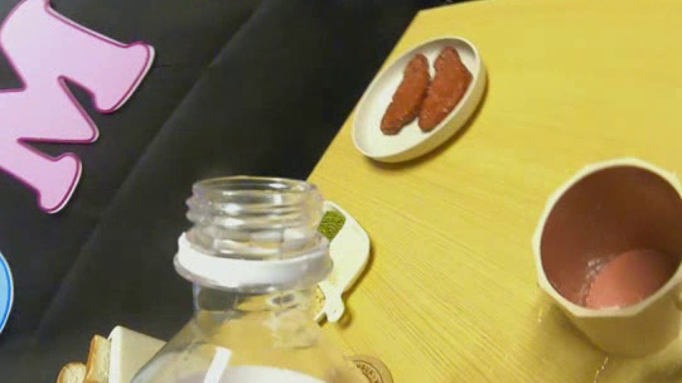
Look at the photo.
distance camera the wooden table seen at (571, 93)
~34.5 cm

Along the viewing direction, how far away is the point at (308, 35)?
~70.8 cm

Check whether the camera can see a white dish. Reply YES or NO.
YES

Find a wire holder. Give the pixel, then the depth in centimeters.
not in the image

